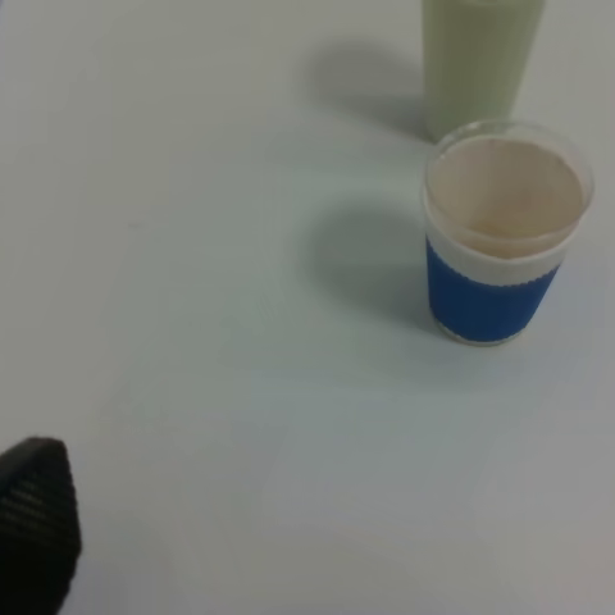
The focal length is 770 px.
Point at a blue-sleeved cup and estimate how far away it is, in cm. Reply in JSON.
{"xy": [508, 185], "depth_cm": 37.8}
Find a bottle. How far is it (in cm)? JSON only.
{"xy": [477, 39], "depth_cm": 41.0}
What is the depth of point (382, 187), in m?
0.48
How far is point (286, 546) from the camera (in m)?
0.35
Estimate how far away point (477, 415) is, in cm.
38.8
